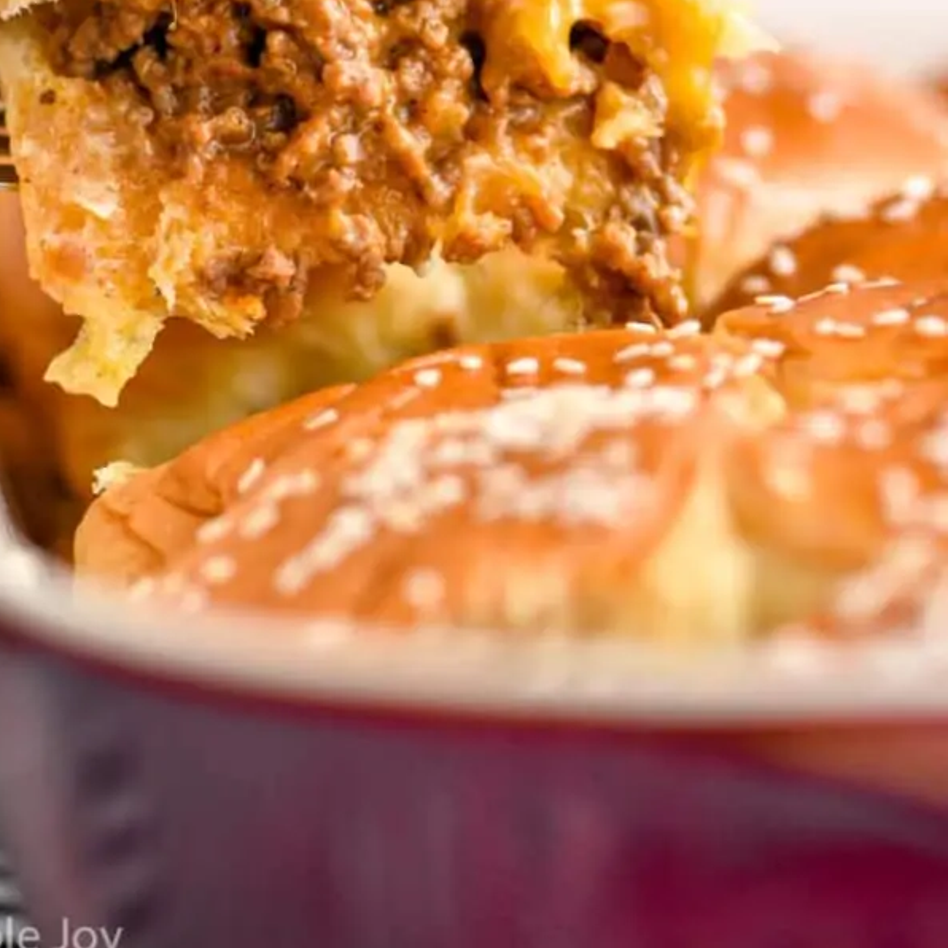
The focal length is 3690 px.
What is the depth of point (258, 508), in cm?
26.0
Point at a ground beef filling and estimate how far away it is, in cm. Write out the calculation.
Pixel: (382, 113)
Edges: (40, 16), (684, 212)
Span in pixels = √((684 − 40)² + (212 − 16)²) = 673 px
Actual span ≈ 5.7 cm
Distance = focal length × actual span ÷ span in pixels = 3690 × 5.7 ÷ 673 = 31.3 cm
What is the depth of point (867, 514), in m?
0.247
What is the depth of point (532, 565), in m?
0.243
